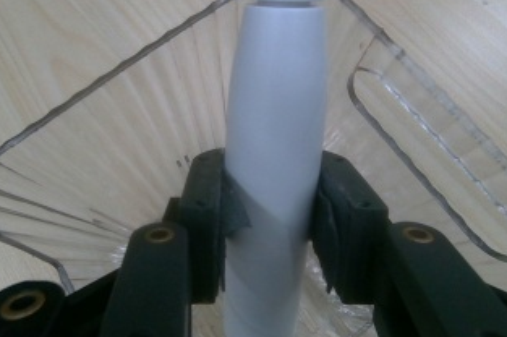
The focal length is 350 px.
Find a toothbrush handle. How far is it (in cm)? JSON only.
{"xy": [272, 136], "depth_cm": 7.9}
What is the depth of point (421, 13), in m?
0.217
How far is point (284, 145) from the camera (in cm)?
8.0
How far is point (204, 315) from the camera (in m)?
0.159
